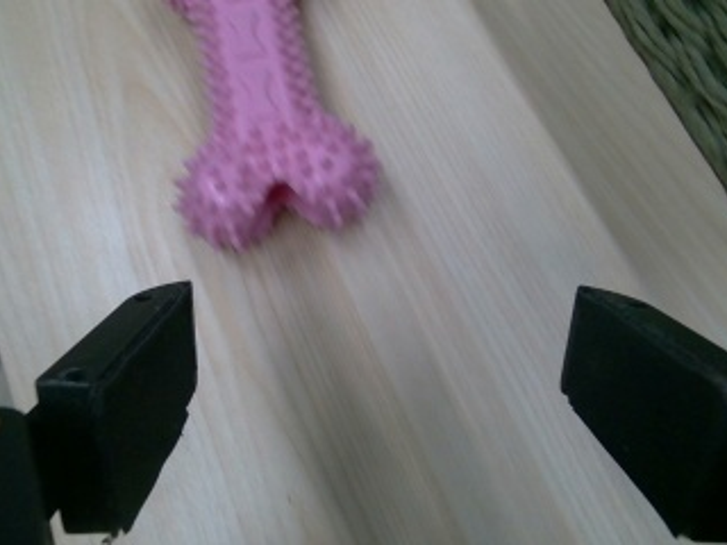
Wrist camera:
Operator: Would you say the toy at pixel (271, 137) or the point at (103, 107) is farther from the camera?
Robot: The point at (103, 107).
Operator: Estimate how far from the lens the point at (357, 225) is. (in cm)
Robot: About 16.1 centimeters.
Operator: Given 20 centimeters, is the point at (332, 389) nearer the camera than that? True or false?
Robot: True.
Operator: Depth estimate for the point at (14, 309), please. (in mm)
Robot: About 151 millimeters.
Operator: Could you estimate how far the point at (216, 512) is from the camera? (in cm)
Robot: About 14.0 centimeters.
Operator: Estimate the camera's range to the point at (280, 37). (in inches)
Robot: About 5.8 inches.
